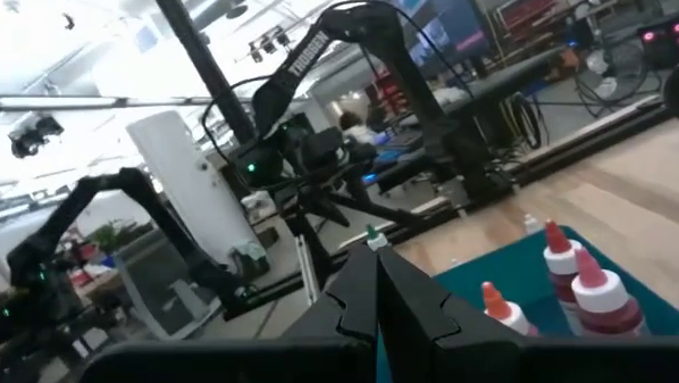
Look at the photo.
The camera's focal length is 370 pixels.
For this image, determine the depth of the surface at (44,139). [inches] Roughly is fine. Somewhere near 151 inches.
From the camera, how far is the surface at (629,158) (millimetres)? 578 millimetres from the camera.
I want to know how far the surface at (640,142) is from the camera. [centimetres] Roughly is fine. 61 centimetres from the camera.
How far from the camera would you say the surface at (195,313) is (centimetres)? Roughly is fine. The surface at (195,313) sits about 233 centimetres away.
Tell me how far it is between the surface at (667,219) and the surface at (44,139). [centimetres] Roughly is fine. The distance is about 489 centimetres.
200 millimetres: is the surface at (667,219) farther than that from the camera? Yes
